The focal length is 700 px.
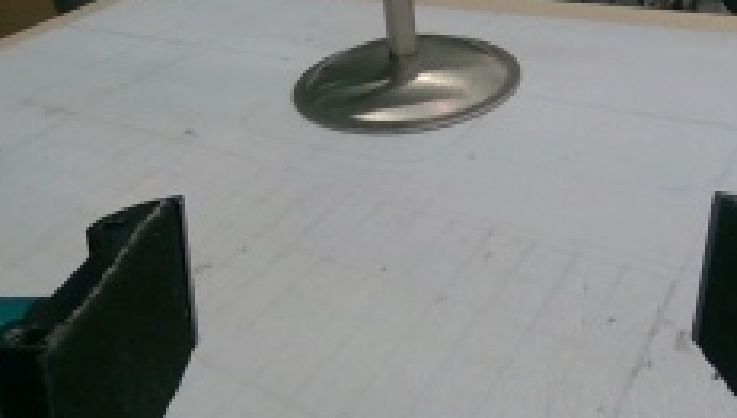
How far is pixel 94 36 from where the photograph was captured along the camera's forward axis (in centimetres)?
62.6

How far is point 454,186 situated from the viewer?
0.343 metres

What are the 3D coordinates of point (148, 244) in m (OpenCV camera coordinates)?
(-0.028, 0.004, 0.089)

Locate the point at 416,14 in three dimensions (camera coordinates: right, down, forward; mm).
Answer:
(39, -158, 564)

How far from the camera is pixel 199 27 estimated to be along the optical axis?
0.610 m

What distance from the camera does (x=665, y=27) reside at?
1.567ft

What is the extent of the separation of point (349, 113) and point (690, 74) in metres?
0.205

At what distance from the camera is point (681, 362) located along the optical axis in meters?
0.234

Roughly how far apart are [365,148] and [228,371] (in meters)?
0.168

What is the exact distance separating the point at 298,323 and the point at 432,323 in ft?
0.173

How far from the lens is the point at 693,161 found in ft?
1.097

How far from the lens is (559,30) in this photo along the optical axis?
1.624 ft

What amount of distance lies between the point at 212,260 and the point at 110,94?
0.243 m

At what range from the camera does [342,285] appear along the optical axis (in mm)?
290

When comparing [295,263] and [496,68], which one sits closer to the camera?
[295,263]

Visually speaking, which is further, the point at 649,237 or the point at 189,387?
the point at 649,237

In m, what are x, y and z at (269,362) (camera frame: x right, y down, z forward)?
(-0.037, 0.057, 0.259)

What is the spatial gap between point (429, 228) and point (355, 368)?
88mm

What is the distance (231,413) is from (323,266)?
0.082 meters

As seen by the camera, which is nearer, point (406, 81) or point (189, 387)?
point (189, 387)

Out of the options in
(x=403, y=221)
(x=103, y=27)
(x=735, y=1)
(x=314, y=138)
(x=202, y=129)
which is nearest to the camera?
(x=403, y=221)

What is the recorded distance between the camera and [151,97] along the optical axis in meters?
0.489

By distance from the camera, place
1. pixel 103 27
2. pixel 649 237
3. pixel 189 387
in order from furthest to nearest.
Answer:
pixel 103 27
pixel 649 237
pixel 189 387
